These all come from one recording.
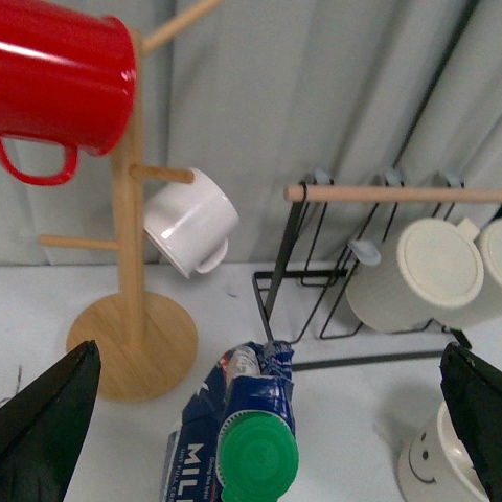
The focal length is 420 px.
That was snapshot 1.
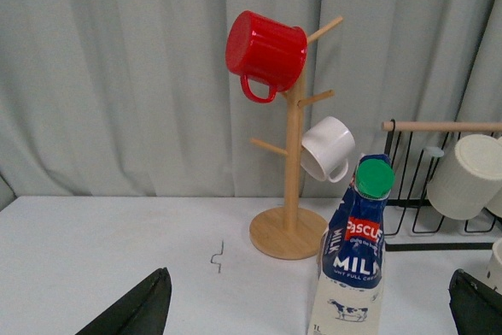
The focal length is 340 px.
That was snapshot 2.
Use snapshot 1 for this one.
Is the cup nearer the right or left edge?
Left.
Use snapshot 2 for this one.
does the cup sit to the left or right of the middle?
Right.
